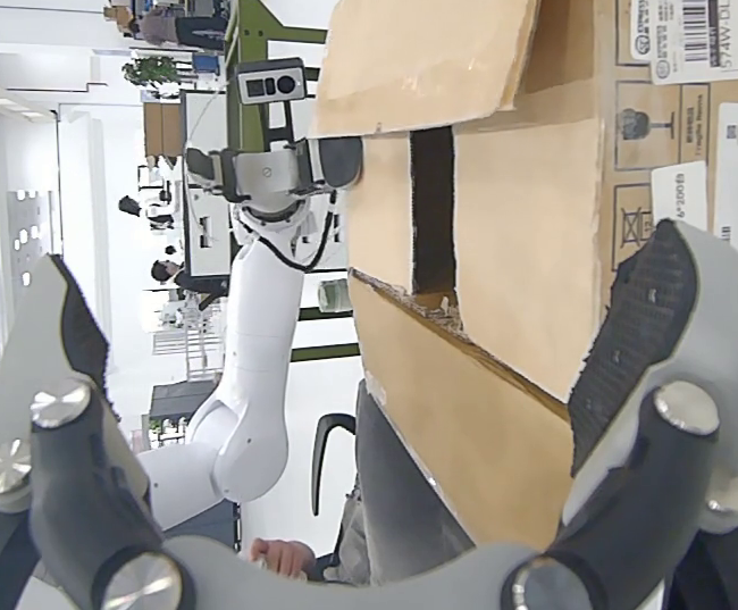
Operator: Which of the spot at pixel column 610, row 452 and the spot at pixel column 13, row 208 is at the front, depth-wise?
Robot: The spot at pixel column 610, row 452
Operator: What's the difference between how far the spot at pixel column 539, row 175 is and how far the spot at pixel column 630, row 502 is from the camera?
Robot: 15.8 centimetres
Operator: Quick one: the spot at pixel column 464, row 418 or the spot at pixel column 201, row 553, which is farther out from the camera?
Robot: The spot at pixel column 464, row 418
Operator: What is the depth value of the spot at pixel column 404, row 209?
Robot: 36.5 centimetres
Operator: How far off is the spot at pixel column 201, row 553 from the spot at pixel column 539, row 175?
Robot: 20.1 centimetres
